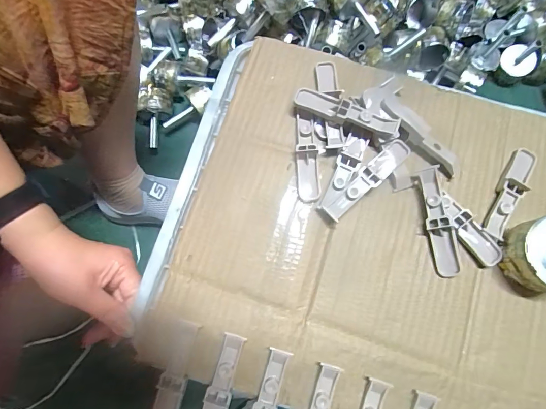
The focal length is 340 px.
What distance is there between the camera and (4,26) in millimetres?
266

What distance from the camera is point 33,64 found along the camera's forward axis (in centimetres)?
28.6

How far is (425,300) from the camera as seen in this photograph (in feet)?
1.013

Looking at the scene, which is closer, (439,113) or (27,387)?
(439,113)

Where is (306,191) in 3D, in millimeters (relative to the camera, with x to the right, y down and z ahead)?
(32, -13, 329)

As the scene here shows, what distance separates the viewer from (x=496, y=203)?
0.321 meters

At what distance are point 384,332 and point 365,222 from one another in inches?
3.88

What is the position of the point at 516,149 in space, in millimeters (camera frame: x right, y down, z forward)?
(242, -55, 338)

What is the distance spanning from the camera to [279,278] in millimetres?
314

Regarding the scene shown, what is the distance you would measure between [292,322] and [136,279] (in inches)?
6.01

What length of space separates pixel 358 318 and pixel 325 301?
32 millimetres

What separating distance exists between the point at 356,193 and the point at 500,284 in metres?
0.157

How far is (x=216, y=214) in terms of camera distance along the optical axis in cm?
32.9

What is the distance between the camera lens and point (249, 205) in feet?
1.081

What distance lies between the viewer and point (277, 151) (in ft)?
1.124

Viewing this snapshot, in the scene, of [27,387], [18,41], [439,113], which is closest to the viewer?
[18,41]

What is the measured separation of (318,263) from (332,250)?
0.018 metres

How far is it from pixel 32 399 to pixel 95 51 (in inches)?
21.66

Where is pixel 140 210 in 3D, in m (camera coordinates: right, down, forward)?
(-0.213, 0.009, 0.558)

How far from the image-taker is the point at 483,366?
29.8cm

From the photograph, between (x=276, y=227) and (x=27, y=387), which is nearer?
(x=276, y=227)

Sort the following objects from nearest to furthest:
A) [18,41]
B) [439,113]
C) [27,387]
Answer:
[18,41] < [439,113] < [27,387]

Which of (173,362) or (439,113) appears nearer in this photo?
(173,362)
